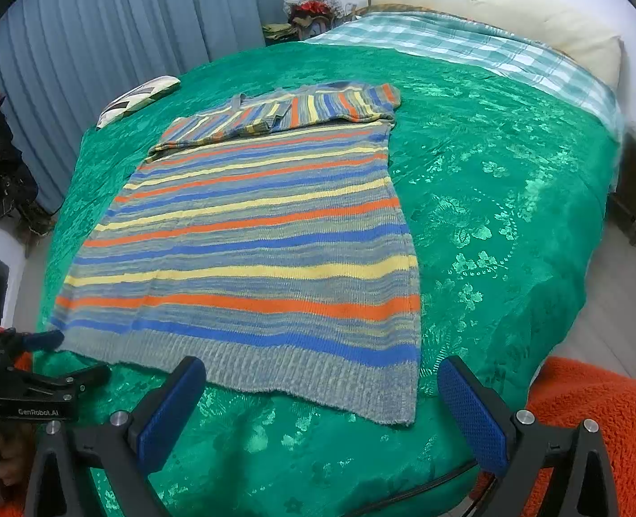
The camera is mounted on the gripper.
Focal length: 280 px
1. As seen in the photo, which lies farther from the camera: the surface at [268, 118] or the surface at [391, 406]? Tell me briefly.
The surface at [268, 118], it's more distant.
2. Give the depth of the surface at [153, 370] relative to the camera. (Unit: m) Tell me briefly.
0.146 m.
3. The surface at [292, 438] is how far from the camera (m)? Tell me briefly.
About 0.115 m.
4. Q: distance between the surface at [153, 370] and the surface at [114, 295] (m)? Tell me briefly.
About 0.093 m apart.
5. Need depth of the surface at [521, 389] from the camera. (Unit: m) Tell me briefly.
I'd say 0.106 m.
6. Can you see whether the surface at [114, 295] or the surface at [103, 364] is farther from the camera? Tell me briefly.
My answer is the surface at [114, 295].
7. Kindly provide the distance between the surface at [521, 389] and the surface at [391, 406]. (Unit: m) Tell me briefly.
I'd say 0.077 m.
